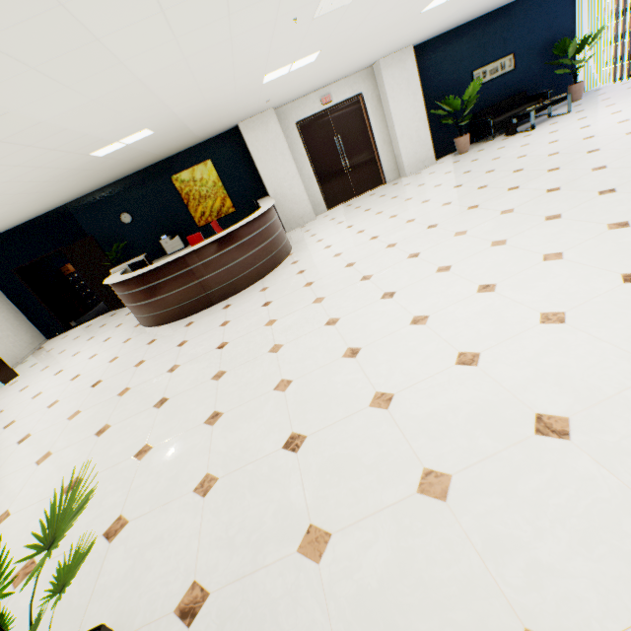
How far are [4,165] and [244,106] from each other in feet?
14.2

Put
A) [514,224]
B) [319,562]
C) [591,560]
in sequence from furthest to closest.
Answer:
[514,224]
[319,562]
[591,560]

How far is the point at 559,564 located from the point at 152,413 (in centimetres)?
369

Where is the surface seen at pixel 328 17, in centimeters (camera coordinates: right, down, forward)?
(16, -357, 378)

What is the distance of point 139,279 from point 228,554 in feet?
17.1

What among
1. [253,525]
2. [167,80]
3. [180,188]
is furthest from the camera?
[180,188]

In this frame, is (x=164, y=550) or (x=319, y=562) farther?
(x=164, y=550)

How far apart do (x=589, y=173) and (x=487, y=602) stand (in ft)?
18.6

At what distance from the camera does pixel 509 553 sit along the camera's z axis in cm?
141

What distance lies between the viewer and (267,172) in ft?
28.5

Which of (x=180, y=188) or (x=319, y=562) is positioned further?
(x=180, y=188)

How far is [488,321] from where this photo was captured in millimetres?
2740

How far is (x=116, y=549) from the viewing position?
88.0 inches

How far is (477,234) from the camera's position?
14.1 feet

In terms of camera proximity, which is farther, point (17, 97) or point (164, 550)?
point (17, 97)

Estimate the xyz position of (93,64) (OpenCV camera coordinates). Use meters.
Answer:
(-1.78, -2.01, 2.52)

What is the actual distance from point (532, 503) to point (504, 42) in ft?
40.3

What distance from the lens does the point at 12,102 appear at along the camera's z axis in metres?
2.53

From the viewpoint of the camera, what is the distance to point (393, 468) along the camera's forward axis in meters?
1.95

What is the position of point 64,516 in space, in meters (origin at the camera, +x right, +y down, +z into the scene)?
(-0.90, 0.72, 1.13)

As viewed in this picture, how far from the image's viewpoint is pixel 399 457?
1996mm

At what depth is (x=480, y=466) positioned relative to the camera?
5.79 feet

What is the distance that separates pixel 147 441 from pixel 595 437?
141 inches
